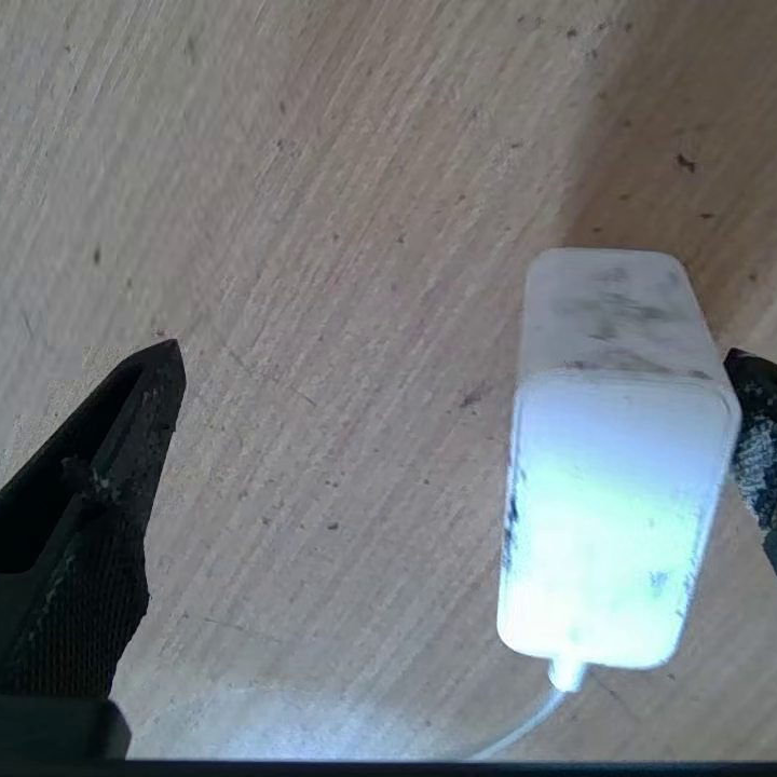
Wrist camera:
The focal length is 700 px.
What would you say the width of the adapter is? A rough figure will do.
3 cm

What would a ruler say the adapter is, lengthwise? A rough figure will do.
7 cm

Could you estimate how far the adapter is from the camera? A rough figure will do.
10 cm

